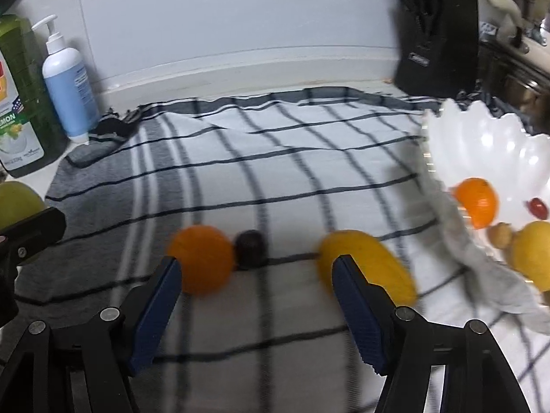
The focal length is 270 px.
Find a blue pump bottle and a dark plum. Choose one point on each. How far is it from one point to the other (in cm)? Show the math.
Blue pump bottle: pixel (69, 86), depth: about 27.5 cm
Dark plum: pixel (251, 248), depth: about 17.8 cm
Gap across the image: about 29.3 cm
Depth gap = 27.5 - 17.8 = 9.7 cm
Total distance = sqrt(gap across the image^2 + depth gap^2) = sqrt(29.3^2 + 9.7^2) = 30.9 cm
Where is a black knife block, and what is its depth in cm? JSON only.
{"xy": [438, 42], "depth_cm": 31.1}
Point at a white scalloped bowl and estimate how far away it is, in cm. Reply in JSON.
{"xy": [487, 144], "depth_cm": 24.0}
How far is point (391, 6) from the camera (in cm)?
36.5
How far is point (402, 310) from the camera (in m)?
0.065
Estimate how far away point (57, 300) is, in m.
0.161
